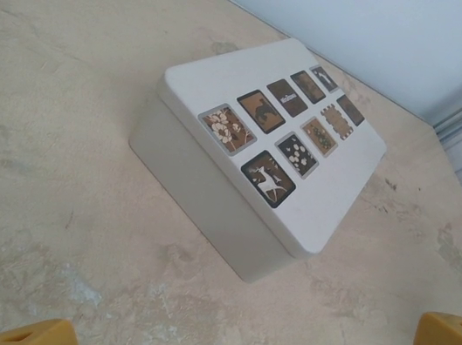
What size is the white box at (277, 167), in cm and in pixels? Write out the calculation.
Physical span ≈ 17.6 cm
Endpoints: (189, 62), (332, 233)
Span in the image = √((332 - 189)² + (233 - 62)²) = 223 px
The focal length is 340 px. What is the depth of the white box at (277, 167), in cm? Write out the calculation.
Distance = focal length · physical span / span in the image = 340 · 17.6 / 223 = 26.8 cm
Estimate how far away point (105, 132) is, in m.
0.296
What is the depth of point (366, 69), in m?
0.790
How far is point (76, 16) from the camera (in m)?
0.339
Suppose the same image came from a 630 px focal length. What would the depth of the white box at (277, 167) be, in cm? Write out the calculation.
Distance = focal length · physical span / span in the image = 630 · 17.6 / 223 = 49.7 cm
